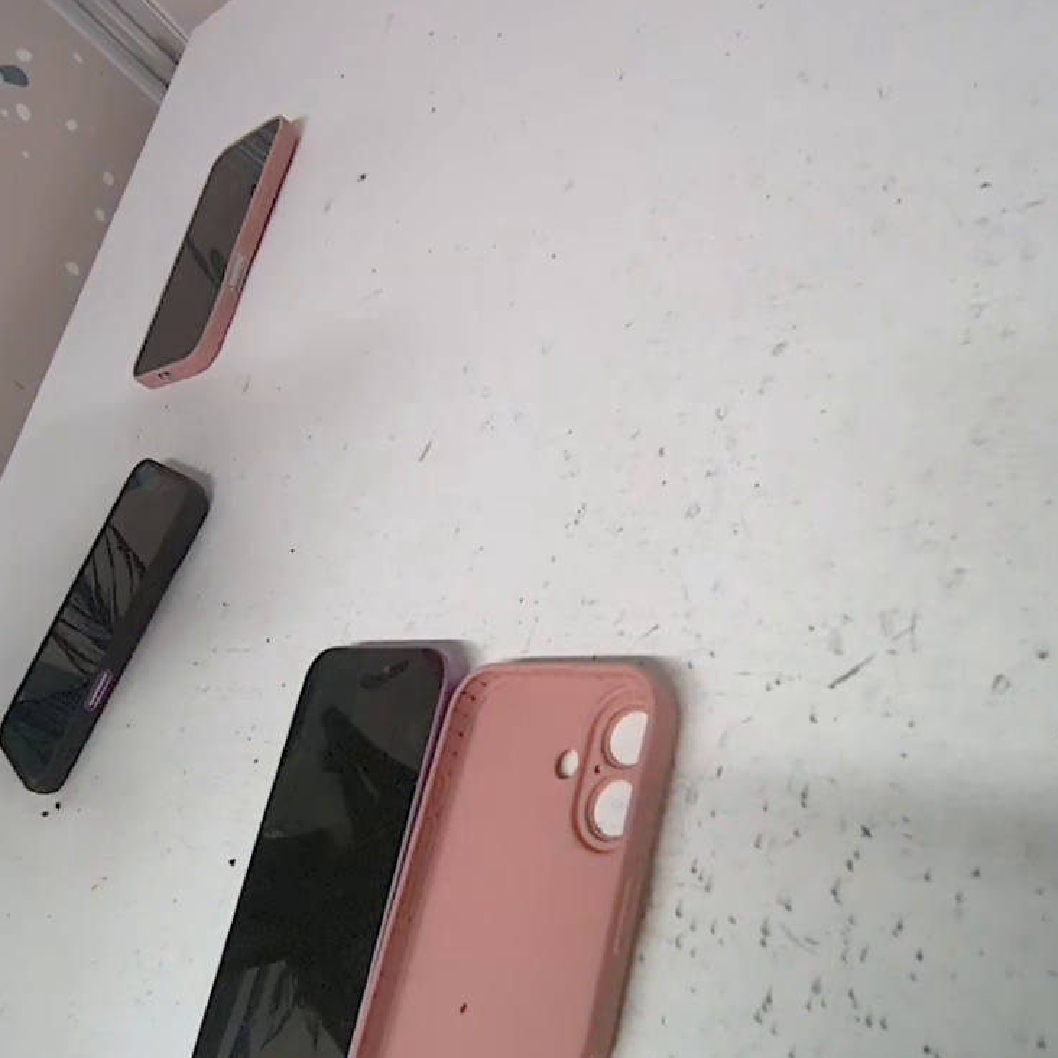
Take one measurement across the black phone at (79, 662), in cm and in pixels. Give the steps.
Physical span: about 14.9 cm
Edges: (20, 777), (179, 471)
Span in the image = sqrt((179 - 20)^2 + (777 - 471)^2) = 345 px
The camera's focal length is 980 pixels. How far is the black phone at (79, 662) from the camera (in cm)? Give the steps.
Depth = focal length * physical span / span in the image = 980 * 14.9 / 345 = 42.3 cm
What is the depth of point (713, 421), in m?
0.274
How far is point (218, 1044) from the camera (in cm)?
29.7
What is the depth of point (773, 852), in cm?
21.7
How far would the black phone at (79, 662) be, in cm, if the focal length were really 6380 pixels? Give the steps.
Depth = focal length * physical span / span in the image = 6380 * 14.9 / 345 = 275.5 cm
